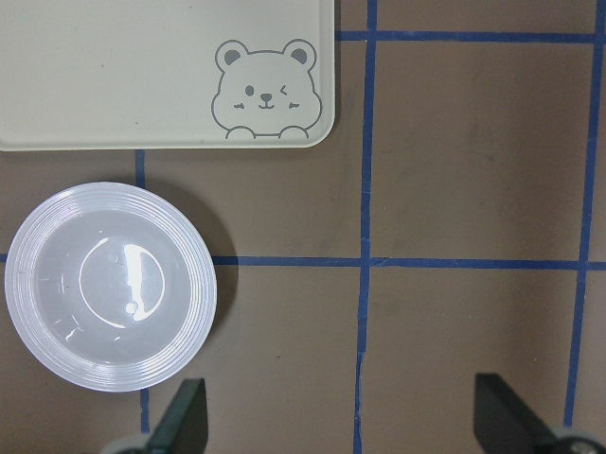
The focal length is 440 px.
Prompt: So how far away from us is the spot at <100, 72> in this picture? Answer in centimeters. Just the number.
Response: 46.0

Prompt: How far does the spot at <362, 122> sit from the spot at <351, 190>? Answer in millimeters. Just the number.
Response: 73

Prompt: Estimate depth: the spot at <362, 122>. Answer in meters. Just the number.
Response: 0.465

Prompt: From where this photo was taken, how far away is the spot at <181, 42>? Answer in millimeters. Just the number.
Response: 455

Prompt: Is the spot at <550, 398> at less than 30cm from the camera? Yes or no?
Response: no

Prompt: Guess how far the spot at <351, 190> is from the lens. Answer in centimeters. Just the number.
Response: 47.3

